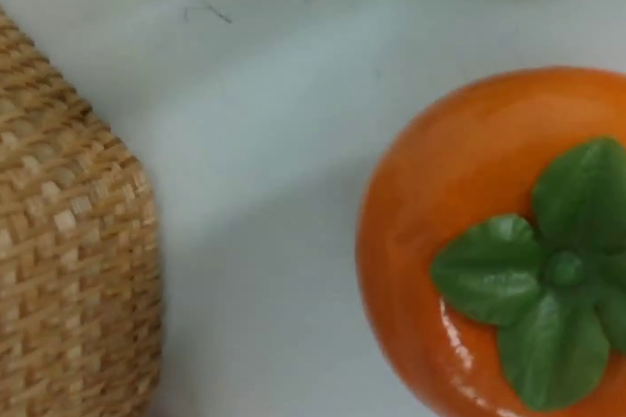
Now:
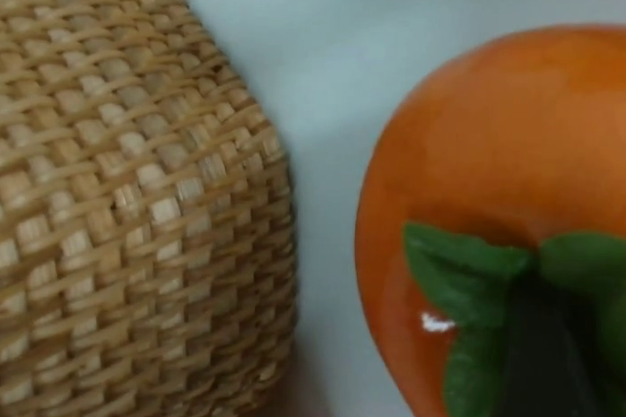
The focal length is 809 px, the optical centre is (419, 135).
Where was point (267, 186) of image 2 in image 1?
[139, 213]
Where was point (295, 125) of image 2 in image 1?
[159, 160]
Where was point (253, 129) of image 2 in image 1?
[122, 163]
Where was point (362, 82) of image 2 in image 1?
[225, 116]
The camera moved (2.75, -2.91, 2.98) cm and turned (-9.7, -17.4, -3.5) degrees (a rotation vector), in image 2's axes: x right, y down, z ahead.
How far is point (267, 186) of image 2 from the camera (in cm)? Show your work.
In image 1: (139, 213)
Lens distortion: small
Corrected for the turn = (139, 213) rotated by (9.7, 17.4, 3.5) degrees = (396, 65)
Disparity in x = 396 - 267 = 129 px
Pixels from centre = 396 - 419 = -23 px
Depth = (focal length * move right - pixels from centre * move ahead) / disparity = (809 * 2.75 - (-23) * 2.98) / 129 = (2224.75 - (-68.54)) / 129 = 2293.29 / 129 = 17.8 cm
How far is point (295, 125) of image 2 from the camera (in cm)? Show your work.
In image 1: (159, 160)
Lens distortion: small
Corrected for the turn = (159, 160) rotated by (9.7, 17.4, 3.5) degrees = (415, 15)
Disparity in x = 415 - 295 = 120 px
Pixels from centre = 415 - 419 = -4 px
Depth = (focal length * move right - pixels from centre * move ahead) / disparity = (809 * 2.75 - (-4) * 2.98) / 120 = (2224.75 - (-11.92)) / 120 = 2236.67 / 120 = 18.6 cm
